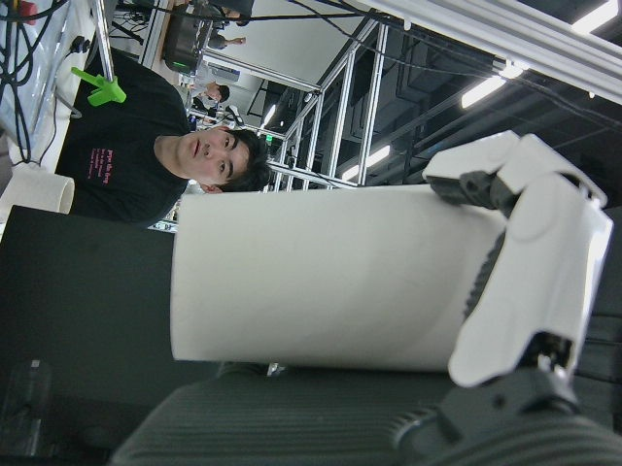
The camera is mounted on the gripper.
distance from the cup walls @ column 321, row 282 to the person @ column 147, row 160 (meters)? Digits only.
1.233
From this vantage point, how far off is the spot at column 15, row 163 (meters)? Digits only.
0.774
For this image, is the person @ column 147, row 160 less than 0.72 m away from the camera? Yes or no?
no
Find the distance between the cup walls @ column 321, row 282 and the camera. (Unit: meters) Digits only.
0.112
